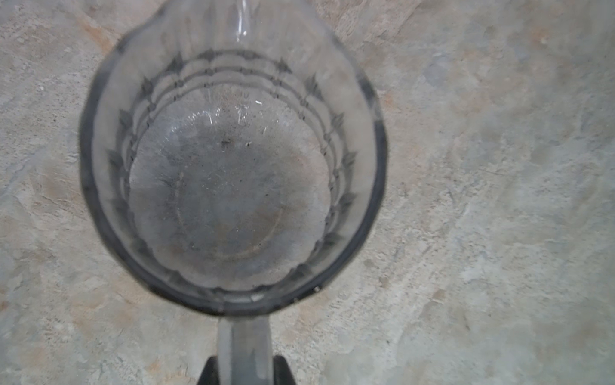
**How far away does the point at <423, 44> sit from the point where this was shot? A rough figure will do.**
211 millimeters.

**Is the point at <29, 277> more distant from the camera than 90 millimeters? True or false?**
True.

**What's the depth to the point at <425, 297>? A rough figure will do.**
187 millimeters.

